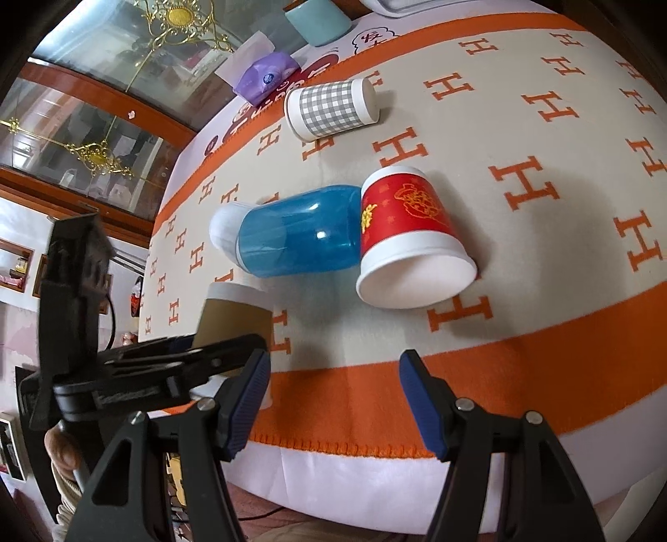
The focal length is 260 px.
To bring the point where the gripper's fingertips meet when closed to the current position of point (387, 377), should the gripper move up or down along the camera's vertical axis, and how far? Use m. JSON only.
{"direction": "down", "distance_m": 0.029}

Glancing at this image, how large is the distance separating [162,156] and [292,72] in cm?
90.5

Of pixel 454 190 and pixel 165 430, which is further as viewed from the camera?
pixel 454 190

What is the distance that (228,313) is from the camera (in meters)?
0.172

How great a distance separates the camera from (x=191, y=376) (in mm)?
107

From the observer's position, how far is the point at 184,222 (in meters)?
0.457

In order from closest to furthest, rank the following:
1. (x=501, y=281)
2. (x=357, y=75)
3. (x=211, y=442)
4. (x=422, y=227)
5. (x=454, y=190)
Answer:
1. (x=211, y=442)
2. (x=422, y=227)
3. (x=501, y=281)
4. (x=454, y=190)
5. (x=357, y=75)

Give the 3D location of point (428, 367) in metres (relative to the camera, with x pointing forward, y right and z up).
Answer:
(0.160, 0.064, -0.055)

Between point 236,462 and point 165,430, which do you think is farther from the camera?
point 236,462

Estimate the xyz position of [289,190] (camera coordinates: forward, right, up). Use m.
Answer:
(0.281, -0.053, 0.113)

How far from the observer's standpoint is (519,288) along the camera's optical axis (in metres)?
0.136

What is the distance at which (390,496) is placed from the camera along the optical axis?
148 millimetres

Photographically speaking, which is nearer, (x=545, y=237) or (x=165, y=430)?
(x=165, y=430)

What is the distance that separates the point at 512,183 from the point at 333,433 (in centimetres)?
24.6

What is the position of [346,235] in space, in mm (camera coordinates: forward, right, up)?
(168, 8, 35)

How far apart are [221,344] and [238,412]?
0.070 m

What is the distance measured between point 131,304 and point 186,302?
1343mm

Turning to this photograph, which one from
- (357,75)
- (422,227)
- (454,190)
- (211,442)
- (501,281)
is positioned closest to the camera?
(211,442)

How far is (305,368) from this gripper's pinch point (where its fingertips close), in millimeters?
96

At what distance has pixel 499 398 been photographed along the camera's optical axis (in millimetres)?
128

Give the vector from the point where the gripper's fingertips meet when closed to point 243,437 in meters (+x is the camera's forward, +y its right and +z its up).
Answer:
(-0.052, -0.034, -0.018)

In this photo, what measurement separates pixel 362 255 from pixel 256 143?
0.346 m

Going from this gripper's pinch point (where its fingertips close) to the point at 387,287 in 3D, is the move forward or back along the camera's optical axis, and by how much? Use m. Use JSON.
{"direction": "forward", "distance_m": 0.027}

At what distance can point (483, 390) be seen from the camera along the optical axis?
0.136 meters

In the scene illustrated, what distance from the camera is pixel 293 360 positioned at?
225 mm

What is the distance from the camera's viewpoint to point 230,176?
0.381 m

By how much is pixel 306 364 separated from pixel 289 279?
0.276 ft
